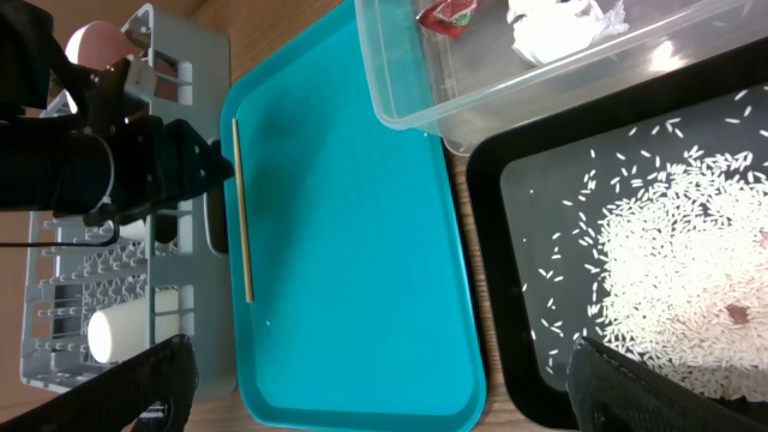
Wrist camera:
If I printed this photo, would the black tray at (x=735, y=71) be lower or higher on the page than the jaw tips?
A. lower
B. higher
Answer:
B
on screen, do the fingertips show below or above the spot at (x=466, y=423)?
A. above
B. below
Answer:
A
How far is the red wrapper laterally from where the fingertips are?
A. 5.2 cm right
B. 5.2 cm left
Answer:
A
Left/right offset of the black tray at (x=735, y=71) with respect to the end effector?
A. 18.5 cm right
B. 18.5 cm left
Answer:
A
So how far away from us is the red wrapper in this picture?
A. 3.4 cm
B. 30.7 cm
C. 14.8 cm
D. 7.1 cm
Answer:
B
